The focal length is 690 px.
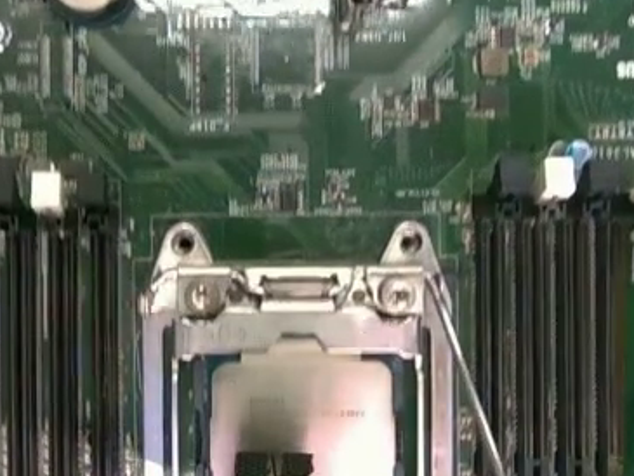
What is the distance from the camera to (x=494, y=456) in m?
0.18

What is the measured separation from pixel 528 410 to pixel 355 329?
0.05m

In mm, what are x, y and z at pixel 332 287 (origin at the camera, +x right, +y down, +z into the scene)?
(3, 12, 167)

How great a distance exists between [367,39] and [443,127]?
0.095 feet

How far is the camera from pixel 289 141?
170mm

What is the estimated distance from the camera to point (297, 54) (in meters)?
0.17

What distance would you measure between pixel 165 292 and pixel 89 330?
0.02 m

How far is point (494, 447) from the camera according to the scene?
176mm

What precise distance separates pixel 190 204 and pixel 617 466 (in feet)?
0.40

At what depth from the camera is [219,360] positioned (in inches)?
6.39

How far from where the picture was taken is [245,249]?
169 millimetres

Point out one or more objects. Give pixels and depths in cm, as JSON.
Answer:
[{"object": "free locking lever", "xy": [473, 400], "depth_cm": 17.5}, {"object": "cpu cover", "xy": [290, 339], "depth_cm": 16.4}]

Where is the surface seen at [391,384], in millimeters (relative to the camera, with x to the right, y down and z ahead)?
(17, 35, 168)

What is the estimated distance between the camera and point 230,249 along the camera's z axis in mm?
169

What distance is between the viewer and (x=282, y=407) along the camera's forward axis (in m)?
0.16
